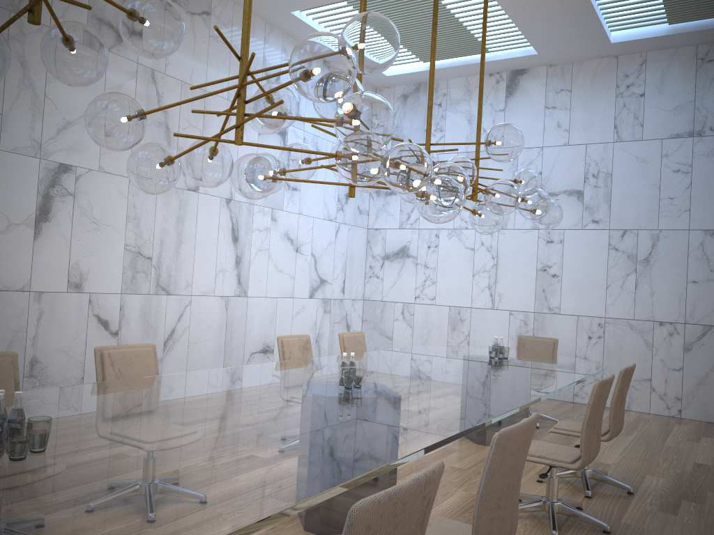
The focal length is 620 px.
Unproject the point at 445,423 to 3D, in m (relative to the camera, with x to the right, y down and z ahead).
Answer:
(0.44, 0.77, 3.04)

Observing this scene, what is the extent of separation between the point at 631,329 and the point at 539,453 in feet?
17.0

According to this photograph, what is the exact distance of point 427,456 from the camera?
18.1 feet

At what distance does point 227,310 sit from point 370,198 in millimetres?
3897

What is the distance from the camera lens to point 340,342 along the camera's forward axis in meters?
6.37

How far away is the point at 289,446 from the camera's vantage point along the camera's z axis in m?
2.45

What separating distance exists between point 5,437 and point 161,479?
59 centimetres

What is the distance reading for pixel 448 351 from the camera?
6728 mm

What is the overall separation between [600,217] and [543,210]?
414 centimetres

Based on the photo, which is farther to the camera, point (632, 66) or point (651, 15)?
point (632, 66)

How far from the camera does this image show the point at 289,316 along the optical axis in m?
9.09

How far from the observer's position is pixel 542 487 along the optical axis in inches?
190

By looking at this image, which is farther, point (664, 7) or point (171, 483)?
point (664, 7)

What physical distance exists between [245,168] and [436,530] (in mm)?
2206

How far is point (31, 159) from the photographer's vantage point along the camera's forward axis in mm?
5733

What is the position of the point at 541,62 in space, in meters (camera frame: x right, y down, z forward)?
(2.76, -3.08, 9.26)

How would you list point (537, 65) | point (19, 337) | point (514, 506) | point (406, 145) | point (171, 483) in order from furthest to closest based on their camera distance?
point (537, 65) → point (19, 337) → point (406, 145) → point (514, 506) → point (171, 483)

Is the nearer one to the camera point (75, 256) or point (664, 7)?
point (75, 256)

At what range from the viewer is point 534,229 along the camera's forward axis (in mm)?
9348

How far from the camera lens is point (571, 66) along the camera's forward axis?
9.18 meters

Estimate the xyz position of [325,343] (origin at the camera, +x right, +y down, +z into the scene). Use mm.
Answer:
(-508, 1222, 9896)

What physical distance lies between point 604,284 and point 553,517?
5495 millimetres

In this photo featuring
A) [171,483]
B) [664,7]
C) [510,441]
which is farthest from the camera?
[664,7]
